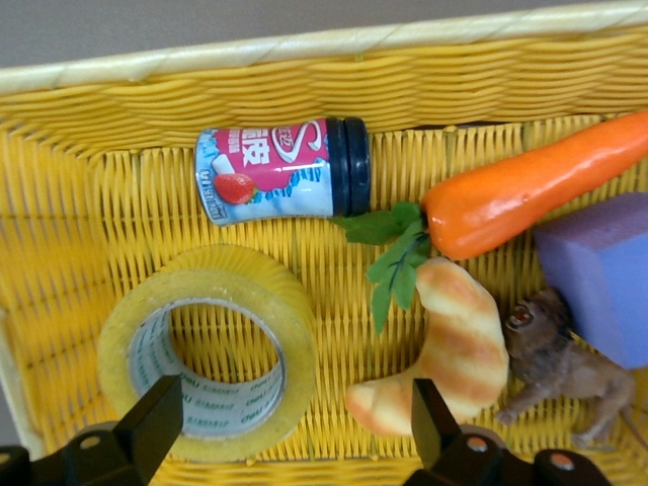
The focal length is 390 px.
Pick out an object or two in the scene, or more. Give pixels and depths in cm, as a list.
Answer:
- tape (253, 278): 19.5 cm
- croissant toy (456, 354): 21.7 cm
- purple block (602, 273): 17.4 cm
- strawberry-label bottle (278, 167): 17.6 cm
- carrot (527, 187): 19.0 cm

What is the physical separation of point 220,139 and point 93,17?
11.0 centimetres

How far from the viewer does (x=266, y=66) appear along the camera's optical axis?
0.505 ft

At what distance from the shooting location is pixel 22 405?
0.203 meters

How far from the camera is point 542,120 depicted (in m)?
0.212

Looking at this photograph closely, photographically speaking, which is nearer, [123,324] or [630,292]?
[630,292]

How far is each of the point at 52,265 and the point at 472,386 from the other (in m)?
0.241

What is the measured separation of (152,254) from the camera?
238mm

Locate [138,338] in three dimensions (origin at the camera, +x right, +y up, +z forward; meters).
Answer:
(-0.098, -0.049, 0.203)

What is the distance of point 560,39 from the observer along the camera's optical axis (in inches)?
5.93

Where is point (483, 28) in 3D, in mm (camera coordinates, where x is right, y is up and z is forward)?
(58, 80, 144)

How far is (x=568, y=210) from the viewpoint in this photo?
0.733 feet

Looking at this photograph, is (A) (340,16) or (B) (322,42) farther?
(A) (340,16)

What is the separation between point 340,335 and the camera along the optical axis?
250 millimetres

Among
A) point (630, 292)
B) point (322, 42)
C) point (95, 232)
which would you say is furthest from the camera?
point (95, 232)

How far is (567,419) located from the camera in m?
0.250

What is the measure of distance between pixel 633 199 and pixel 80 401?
0.330 m

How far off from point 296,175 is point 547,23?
4.43 inches
